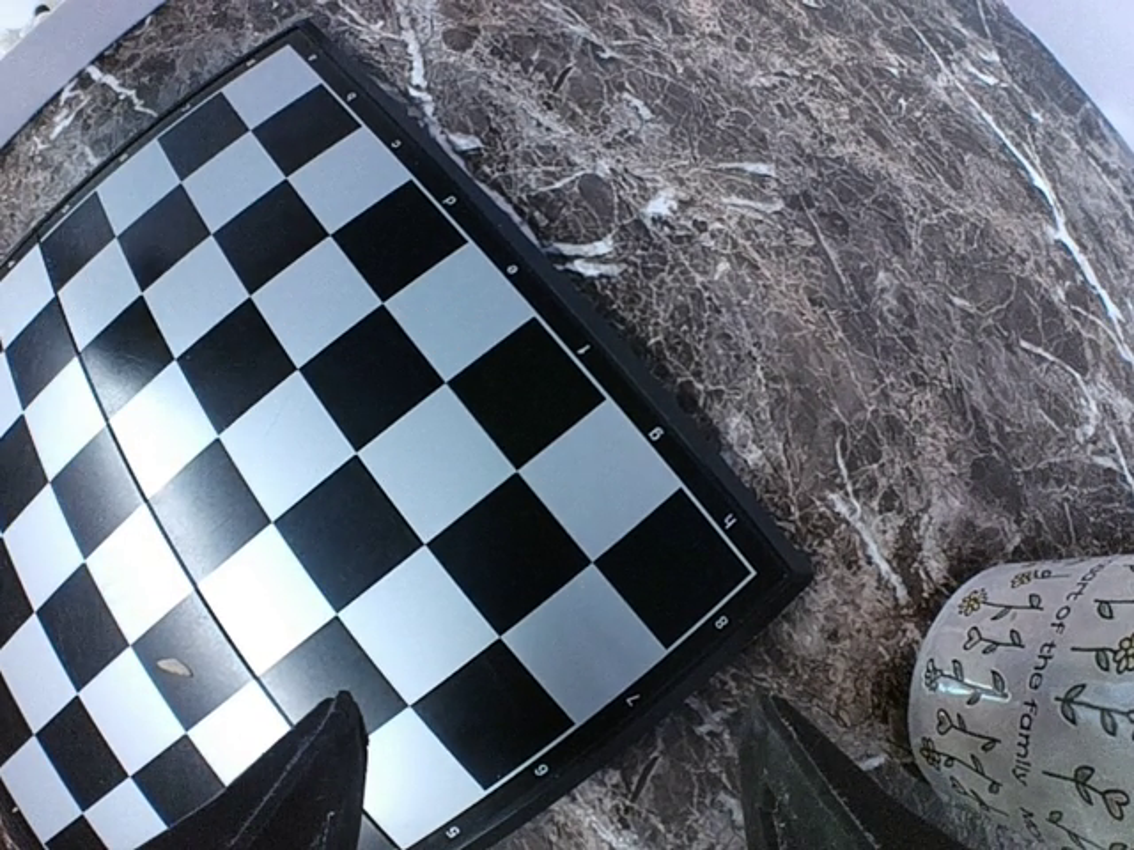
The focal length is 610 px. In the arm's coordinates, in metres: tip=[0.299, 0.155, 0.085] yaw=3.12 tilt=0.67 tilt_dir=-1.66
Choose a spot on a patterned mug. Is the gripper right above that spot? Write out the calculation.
Patterned mug: at (1046, 700)
Going straight down, the gripper lands at: (541, 674)
Offset right in the picture ≈ 0.120 m
Offset up in the picture ≈ -0.011 m
Picture right, in the arm's axes = (cos(yaw), sin(yaw)) = (cos(3.12), sin(3.12)) = (-1.000, 0.022)
Picture up, in the arm's axes = (-sin(yaw), cos(yaw)) = (-0.022, -1.000)
Move = offset right · picture right + offset up · picture up = 0.120 · (-1.000, 0.022) + (-0.011) · (-0.022, -1.000) = (-0.120, 0.014) m
Goal = tip + move = (0.299, 0.155) + (-0.120, 0.014) = (0.179, 0.169) m
Length of the move = √((-0.120)² + 0.014²) = 0.121 m
Lined up (within 0.02 m)? 0.121 ≥ 0.02, so no
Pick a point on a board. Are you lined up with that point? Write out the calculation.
Board: at (355, 409)
Going straight down, the gripper lands at: (541, 674)
Offset right in the picture ≈ -0.052 m
Offset up in the picture ≈ 0.071 m
Picture right, in the arm's axes = (cos(yaw), sin(yaw)) = (cos(3.12), sin(3.12)) = (-1.000, 0.022)
Picture up, in the arm's axes = (-sin(yaw), cos(yaw)) = (-0.022, -1.000)
Move = offset right · picture right + offset up · picture up = -0.052 · (-1.000, 0.022) + 0.071 · (-0.022, -1.000) = (0.050, -0.072) m
Goal = tip + move = (0.299, 0.155) + (0.050, -0.072) = (0.349, 0.083) m
Length of the move = √(0.050² + (-0.072)²) = 0.088 m
Lined up (within 0.02 m)? 0.088 ≥ 0.02, so no
